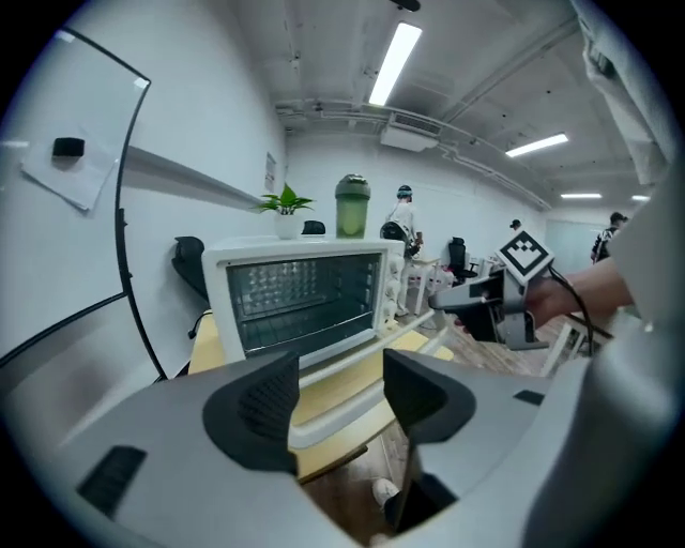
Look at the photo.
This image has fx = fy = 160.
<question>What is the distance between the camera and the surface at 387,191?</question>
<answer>3.06 m</answer>
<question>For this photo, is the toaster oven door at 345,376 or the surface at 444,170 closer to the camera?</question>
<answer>the toaster oven door at 345,376</answer>
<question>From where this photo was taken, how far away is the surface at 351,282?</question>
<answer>0.48 m</answer>
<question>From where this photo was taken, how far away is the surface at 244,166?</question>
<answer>1.43 m</answer>
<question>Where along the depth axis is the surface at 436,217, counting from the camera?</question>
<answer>3.23 m</answer>
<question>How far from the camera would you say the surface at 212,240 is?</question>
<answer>1.27 m</answer>
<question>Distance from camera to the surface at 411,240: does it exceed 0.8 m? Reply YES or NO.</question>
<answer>YES</answer>
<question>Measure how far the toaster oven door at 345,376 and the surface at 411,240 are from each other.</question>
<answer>1.69 m</answer>
